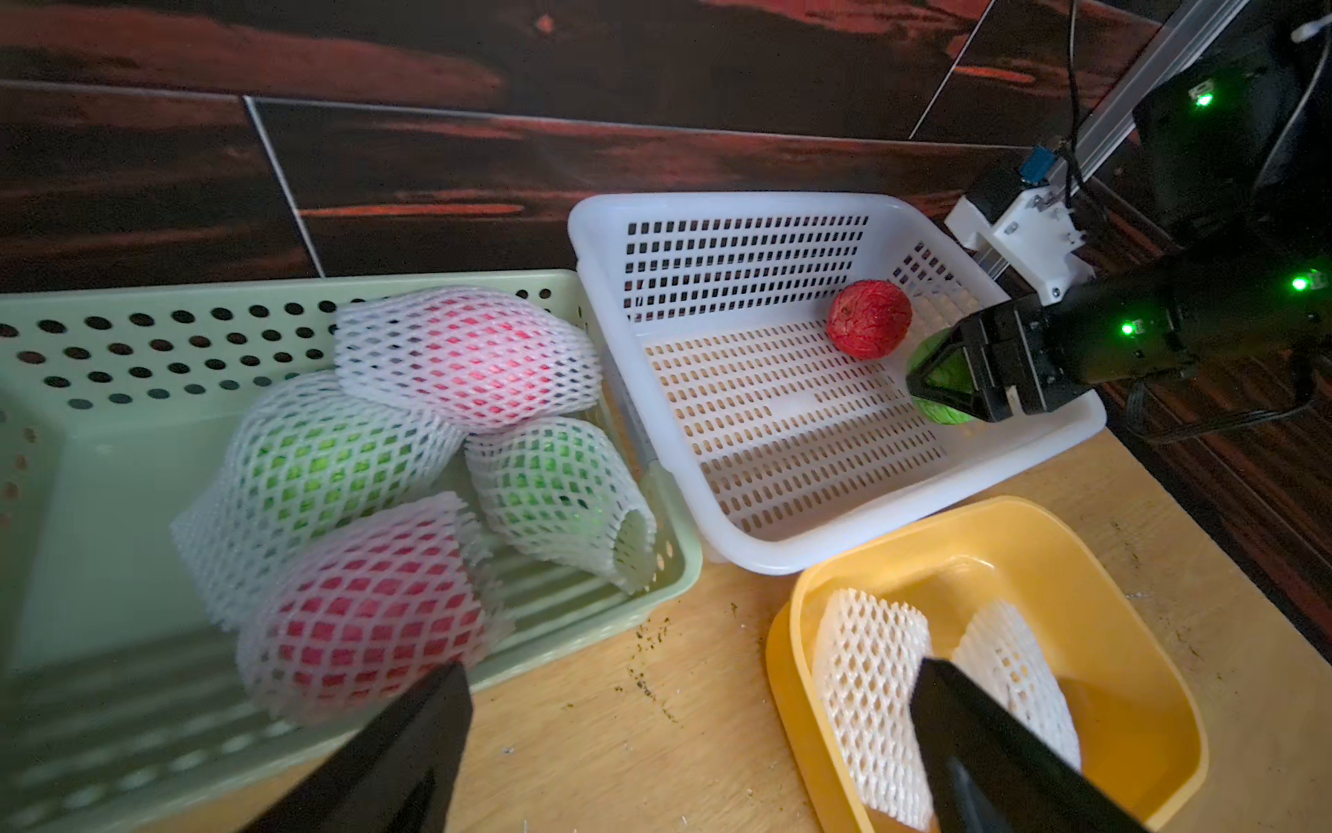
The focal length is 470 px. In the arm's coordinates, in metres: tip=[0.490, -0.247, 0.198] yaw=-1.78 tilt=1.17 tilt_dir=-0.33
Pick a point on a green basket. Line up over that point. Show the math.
Green basket: pixel (132, 371)
Going straight down, the gripper lands at: (581, 771)
Error right in the image ≈ -0.251 m
Error up in the image ≈ 0.146 m
Image right, in the arm's axes = (cos(yaw), sin(yaw)) = (cos(-1.78), sin(-1.78)) = (-0.208, -0.978)
Image up, in the arm's axes = (-sin(yaw), cos(yaw)) = (0.978, -0.208)
Move = error right × image right + error up × image up = -0.251 × (-0.208, -0.978) + 0.146 × (0.978, -0.208) = (0.195, 0.215) m
New position = tip + move = (0.490, -0.247) + (0.195, 0.215) = (0.685, -0.032) m
Length of the move = √(0.195² + 0.215²) = 0.290 m
Lined up before moving (within 0.02 m)? 0.290 ≥ 0.02, so no
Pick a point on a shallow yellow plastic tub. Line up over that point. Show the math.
Shallow yellow plastic tub: pixel (992, 550)
Going straight down, the gripper lands at: (581, 771)
Error right in the image ≈ 0.279 m
Error up in the image ≈ 0.129 m
Image right, in the arm's axes = (cos(yaw), sin(yaw)) = (cos(-1.78), sin(-1.78)) = (-0.208, -0.978)
Image up, in the arm's axes = (-sin(yaw), cos(yaw)) = (0.978, -0.208)
Move = error right × image right + error up × image up = 0.279 × (-0.208, -0.978) + 0.129 × (0.978, -0.208) = (0.068, -0.300) m
New position = tip + move = (0.490, -0.247) + (0.068, -0.300) = (0.558, -0.547) m
Length of the move = √(0.068² + (-0.300)²) = 0.308 m
Lined up before moving (within 0.02 m)? 0.308 ≥ 0.02, so no
